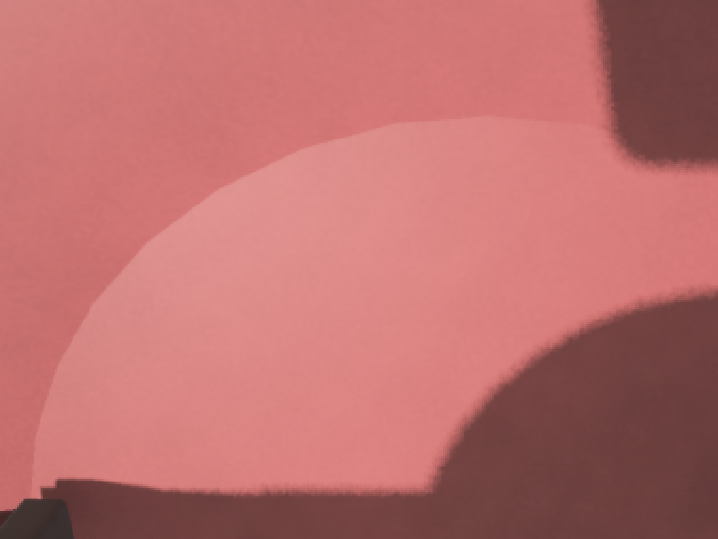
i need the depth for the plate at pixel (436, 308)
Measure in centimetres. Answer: 10.0
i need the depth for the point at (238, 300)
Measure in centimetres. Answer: 10.2
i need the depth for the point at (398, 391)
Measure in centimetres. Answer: 10.4
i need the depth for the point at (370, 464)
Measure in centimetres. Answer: 10.9
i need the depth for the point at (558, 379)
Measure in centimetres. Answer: 10.2
